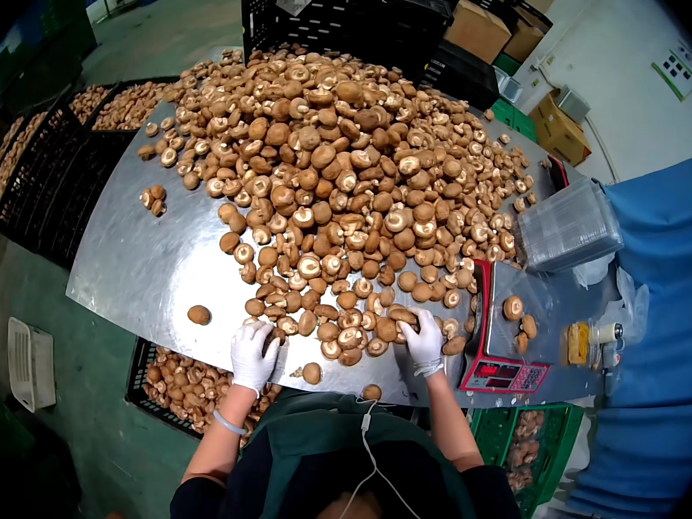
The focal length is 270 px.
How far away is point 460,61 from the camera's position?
3.049ft

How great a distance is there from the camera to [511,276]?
1.854 ft

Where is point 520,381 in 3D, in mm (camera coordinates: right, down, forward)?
(466, 320, 541)

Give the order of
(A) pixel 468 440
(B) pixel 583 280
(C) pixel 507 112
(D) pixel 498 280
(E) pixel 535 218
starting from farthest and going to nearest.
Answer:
(C) pixel 507 112, (B) pixel 583 280, (E) pixel 535 218, (D) pixel 498 280, (A) pixel 468 440

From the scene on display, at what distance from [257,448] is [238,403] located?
169 mm

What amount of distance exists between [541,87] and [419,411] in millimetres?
2480

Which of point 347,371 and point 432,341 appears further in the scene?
point 347,371

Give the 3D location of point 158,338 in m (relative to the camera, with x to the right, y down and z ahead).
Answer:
(-0.423, 0.176, 0.473)

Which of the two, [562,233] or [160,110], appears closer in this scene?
[562,233]

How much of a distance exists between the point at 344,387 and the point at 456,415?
0.24m

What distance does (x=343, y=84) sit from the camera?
477 millimetres

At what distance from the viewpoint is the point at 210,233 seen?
1.868 feet

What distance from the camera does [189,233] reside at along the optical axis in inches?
21.94

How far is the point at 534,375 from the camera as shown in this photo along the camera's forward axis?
1.790ft

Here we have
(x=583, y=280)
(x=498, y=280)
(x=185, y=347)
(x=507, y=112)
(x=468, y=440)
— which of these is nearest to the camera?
(x=468, y=440)

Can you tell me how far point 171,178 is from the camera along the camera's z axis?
2.002 ft

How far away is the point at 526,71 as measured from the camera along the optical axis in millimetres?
1542

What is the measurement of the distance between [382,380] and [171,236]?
59.7 centimetres

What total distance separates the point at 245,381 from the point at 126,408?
1.40 meters

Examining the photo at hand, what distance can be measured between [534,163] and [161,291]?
1.47 meters

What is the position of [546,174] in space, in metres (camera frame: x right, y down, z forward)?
(0.935, -0.402, 0.940)

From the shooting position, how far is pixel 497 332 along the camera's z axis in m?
0.50

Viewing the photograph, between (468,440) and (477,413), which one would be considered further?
(477,413)
